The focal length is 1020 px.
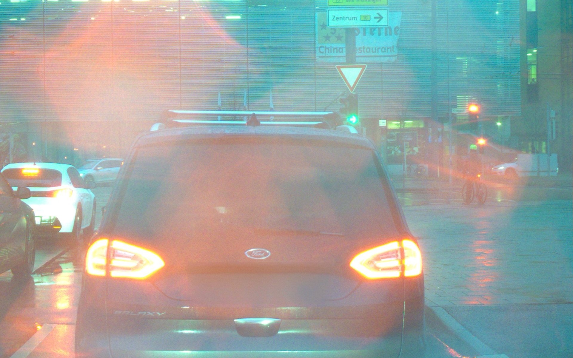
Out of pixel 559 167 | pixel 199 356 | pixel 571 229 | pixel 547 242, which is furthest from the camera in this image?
pixel 559 167

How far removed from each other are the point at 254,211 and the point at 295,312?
50 cm

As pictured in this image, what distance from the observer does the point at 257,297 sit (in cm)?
471

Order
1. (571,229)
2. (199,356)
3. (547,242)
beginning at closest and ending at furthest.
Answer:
(199,356), (547,242), (571,229)

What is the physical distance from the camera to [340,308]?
15.5 ft

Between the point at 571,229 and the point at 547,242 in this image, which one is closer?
the point at 547,242

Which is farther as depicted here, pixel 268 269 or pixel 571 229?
pixel 571 229

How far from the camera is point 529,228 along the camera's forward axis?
19.1 meters

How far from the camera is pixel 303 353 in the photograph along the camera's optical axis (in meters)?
4.69

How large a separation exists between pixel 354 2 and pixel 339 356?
22986 millimetres

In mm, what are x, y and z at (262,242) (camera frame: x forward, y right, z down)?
(4758, -104, 310)

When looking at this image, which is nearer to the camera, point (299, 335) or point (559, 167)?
point (299, 335)

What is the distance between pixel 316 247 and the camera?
4732mm

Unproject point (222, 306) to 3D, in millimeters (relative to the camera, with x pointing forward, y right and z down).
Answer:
(4713, -285, 602)

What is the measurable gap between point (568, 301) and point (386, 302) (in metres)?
6.41

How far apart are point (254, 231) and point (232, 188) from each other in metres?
0.22

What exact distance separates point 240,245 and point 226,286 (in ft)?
0.64

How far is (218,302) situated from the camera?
15.6 ft

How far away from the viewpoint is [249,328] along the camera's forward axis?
15.4 feet

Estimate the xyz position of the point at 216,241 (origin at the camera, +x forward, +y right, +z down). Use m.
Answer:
(4.77, -0.32, 0.31)

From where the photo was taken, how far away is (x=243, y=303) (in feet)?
15.3

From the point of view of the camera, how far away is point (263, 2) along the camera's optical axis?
2703 cm

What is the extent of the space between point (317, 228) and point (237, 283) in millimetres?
458
